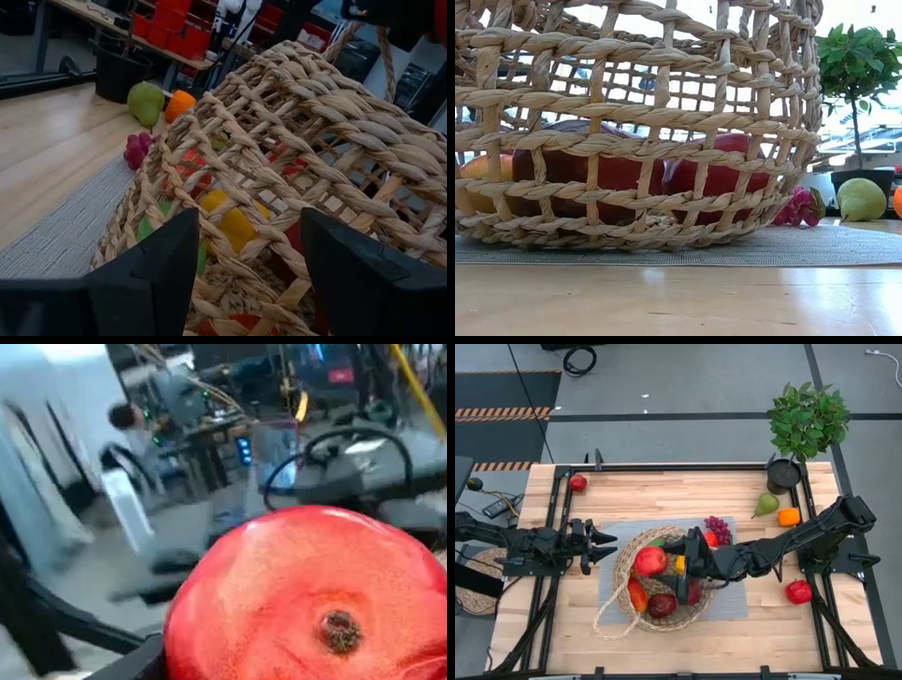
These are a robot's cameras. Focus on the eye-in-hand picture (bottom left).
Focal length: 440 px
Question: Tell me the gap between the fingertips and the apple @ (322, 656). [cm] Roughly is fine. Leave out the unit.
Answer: 2

